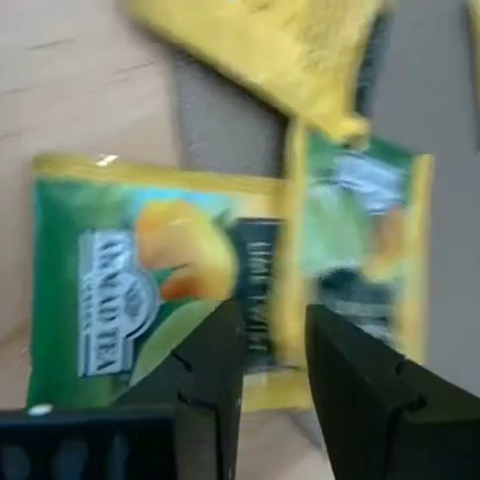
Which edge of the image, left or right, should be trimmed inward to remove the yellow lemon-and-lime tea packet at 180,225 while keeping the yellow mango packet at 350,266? Left.
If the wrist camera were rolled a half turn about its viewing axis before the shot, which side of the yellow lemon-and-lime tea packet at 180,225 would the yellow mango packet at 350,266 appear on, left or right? Left.
